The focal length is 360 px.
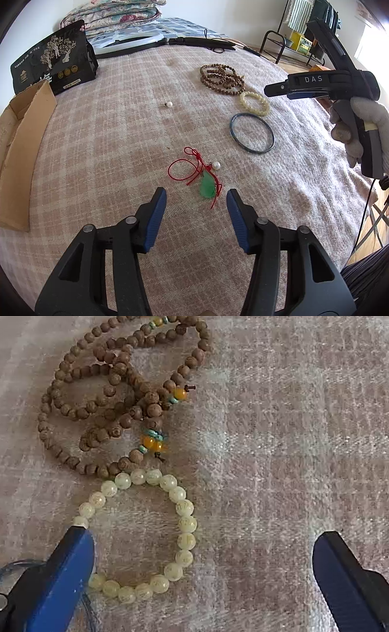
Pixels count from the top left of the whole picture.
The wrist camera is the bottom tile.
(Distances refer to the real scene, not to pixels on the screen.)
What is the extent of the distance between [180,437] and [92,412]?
0.166 feet

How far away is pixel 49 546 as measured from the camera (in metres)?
0.168

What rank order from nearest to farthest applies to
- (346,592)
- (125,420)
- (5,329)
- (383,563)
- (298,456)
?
(346,592), (383,563), (298,456), (125,420), (5,329)

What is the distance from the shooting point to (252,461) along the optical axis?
167mm

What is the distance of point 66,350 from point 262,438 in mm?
143

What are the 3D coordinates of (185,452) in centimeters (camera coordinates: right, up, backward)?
(-0.5, 1.0, -17.4)

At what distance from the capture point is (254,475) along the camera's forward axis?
0.538ft

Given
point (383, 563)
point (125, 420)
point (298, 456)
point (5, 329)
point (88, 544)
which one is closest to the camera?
point (88, 544)

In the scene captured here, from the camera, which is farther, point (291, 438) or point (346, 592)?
point (291, 438)

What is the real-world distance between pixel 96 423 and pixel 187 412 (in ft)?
0.162

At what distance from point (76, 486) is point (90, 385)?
2.46 inches

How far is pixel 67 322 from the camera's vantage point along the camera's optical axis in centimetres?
23.2

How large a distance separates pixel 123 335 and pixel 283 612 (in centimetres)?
18.3

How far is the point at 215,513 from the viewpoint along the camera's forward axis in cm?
16.0

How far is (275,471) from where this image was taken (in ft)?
0.535

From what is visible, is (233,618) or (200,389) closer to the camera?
(233,618)

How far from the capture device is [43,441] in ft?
0.632

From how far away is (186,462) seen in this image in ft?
0.566

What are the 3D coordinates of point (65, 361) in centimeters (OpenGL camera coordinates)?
(-7.9, 6.7, -20.3)

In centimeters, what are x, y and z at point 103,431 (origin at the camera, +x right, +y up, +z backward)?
(-4.7, 2.1, -18.1)

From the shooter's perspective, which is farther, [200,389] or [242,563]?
[200,389]

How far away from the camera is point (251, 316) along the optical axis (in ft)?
0.667

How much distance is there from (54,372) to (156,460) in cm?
9.9
